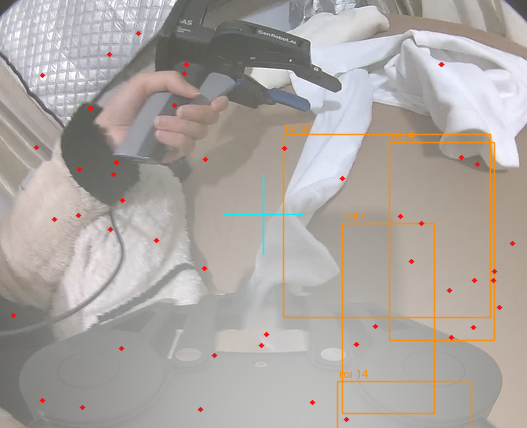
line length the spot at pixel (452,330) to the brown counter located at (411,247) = 6.8 cm.
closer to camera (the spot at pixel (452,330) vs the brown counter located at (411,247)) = The spot at pixel (452,330).
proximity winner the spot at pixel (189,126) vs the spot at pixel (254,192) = The spot at pixel (189,126).
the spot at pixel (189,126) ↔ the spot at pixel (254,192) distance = 11.7 cm.
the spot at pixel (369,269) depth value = 16.0 cm.
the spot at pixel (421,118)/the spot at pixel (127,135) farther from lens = The spot at pixel (421,118).
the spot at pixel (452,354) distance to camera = 4.5 cm.
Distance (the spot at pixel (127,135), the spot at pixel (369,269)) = 20.4 cm.
